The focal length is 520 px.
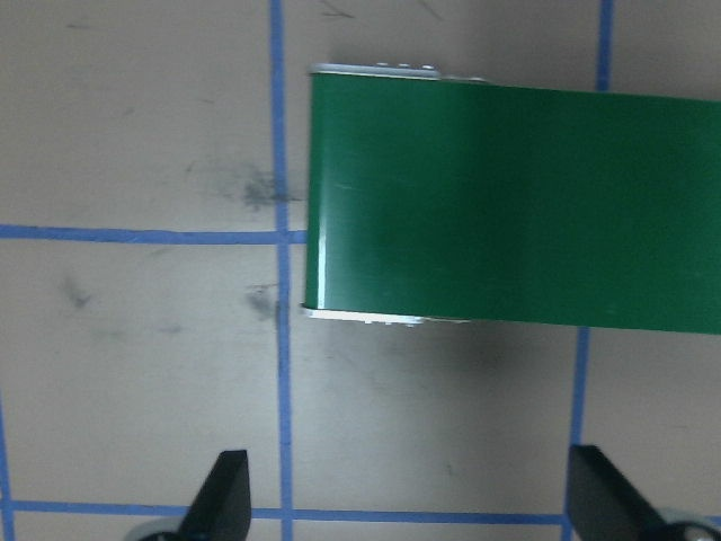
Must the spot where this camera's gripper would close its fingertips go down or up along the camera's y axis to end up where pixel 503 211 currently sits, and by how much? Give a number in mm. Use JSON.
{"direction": "up", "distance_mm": 97}

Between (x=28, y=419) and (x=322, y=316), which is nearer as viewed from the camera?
(x=322, y=316)

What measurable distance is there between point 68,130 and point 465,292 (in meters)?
0.322

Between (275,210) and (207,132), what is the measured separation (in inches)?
3.05

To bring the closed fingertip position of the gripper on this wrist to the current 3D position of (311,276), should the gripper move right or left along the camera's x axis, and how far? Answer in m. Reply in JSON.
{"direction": "left", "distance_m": 0.048}

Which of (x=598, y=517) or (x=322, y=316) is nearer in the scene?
(x=598, y=517)

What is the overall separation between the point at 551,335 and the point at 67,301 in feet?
1.285

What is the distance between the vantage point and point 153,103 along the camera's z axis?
0.394 metres

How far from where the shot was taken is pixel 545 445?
0.437m

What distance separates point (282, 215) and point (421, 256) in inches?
4.88

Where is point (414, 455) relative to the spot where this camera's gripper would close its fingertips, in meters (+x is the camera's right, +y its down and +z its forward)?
(0.029, 0.098, 0.278)

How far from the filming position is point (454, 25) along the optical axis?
0.385 meters

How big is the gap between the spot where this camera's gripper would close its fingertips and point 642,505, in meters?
0.068

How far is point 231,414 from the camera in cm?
43.3

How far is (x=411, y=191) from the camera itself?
339mm

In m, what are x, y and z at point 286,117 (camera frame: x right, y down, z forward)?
(-0.060, -0.115, 0.395)

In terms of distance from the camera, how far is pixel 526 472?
441mm

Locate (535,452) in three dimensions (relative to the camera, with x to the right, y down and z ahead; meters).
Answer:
(0.143, 0.154, 0.438)

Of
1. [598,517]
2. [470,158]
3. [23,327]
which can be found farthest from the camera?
[23,327]

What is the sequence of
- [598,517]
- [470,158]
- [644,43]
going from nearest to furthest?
[598,517] < [470,158] < [644,43]

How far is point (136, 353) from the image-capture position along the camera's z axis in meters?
0.425

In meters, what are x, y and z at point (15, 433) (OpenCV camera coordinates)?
(-0.294, 0.138, 0.436)

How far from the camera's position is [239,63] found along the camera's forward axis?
0.389 metres

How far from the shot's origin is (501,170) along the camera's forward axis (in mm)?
338

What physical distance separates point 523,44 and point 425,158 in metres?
0.133

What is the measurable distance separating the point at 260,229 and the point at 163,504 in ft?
0.828

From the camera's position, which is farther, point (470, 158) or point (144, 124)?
point (144, 124)
